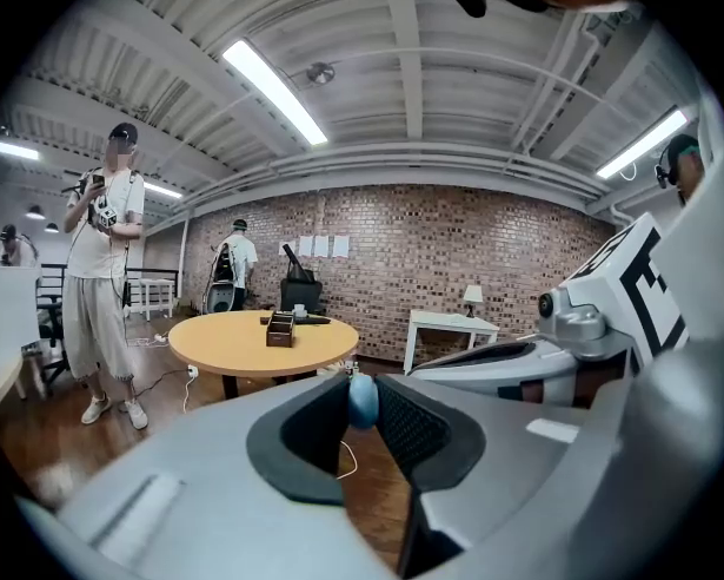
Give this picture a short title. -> Robot gripper in a brick-walled workspace
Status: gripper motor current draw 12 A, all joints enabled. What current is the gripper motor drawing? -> 12 A
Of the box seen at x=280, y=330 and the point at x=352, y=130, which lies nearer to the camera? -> The box seen at x=280, y=330.
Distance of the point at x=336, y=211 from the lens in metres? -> About 2.37 m.
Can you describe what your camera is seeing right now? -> My gripper is holding a small blue object in a room with a brick wall, a round wooden table and several people standing around.
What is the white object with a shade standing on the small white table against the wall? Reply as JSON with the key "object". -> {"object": "table lamp"}
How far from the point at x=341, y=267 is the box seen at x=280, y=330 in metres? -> About 1.71 m.
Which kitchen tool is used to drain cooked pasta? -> A colander
